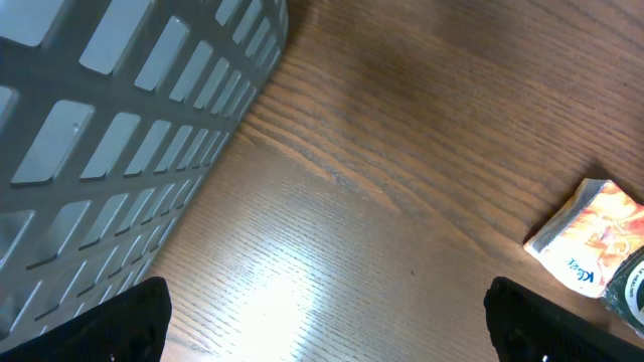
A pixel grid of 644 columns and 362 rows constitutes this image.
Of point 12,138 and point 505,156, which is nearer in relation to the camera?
point 12,138

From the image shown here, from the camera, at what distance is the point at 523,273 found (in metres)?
0.263

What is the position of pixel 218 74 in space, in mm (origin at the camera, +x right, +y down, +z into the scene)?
(-59, -60, 182)

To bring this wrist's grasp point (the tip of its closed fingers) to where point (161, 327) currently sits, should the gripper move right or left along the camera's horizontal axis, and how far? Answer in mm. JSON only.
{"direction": "left", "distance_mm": 46}

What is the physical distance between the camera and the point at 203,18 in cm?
13.5

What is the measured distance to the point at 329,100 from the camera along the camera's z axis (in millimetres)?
274

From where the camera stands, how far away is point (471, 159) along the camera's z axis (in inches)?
10.42

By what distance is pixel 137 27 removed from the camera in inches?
4.05

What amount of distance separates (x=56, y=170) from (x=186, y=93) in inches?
2.70

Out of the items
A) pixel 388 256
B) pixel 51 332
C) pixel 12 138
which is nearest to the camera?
pixel 51 332

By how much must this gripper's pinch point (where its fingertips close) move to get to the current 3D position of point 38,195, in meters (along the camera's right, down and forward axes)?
(-0.093, -0.029, 0.011)

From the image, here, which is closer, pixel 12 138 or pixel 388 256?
pixel 12 138

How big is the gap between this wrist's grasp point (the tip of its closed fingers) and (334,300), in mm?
194

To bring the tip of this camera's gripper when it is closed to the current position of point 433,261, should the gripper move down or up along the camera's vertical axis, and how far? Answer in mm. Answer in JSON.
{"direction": "down", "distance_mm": 33}

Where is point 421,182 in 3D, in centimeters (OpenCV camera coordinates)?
(7.9, 0.1, 26.9)

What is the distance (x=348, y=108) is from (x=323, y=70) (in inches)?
1.49

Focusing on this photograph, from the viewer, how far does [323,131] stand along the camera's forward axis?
27.5 centimetres

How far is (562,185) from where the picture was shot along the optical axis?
0.259 m

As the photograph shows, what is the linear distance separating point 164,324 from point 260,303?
0.198 m

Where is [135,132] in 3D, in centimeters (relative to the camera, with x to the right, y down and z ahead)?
(-8.1, -2.1, 13.8)

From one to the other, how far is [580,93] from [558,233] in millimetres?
115

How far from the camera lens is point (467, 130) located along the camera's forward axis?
0.264 m

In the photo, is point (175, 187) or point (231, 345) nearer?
point (175, 187)

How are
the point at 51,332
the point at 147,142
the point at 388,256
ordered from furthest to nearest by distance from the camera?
the point at 388,256 > the point at 147,142 > the point at 51,332

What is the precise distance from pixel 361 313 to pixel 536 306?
0.220 metres

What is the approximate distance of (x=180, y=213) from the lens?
0.276 metres

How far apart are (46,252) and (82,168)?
1.62 inches
